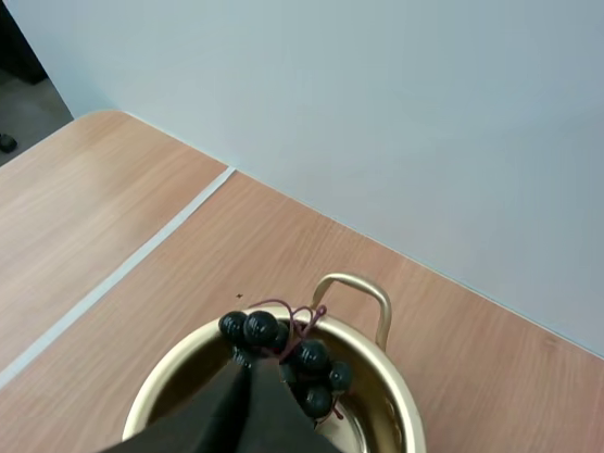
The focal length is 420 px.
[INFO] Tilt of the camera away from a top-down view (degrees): 40
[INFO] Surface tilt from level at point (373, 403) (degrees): 72
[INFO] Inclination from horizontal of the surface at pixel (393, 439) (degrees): 78
